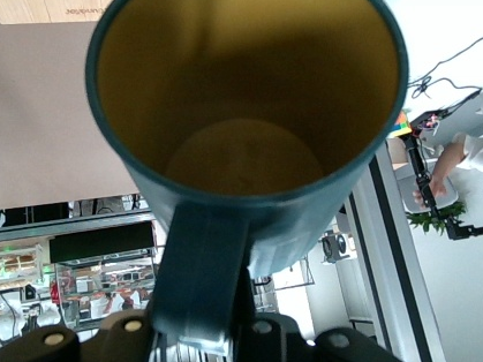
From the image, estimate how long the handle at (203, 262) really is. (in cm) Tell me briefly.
Approximately 3.1 centimetres.
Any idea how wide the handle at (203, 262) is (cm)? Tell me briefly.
About 1.9 centimetres, judging by the image.
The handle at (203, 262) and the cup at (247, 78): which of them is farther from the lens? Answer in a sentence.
I'd go with the cup.
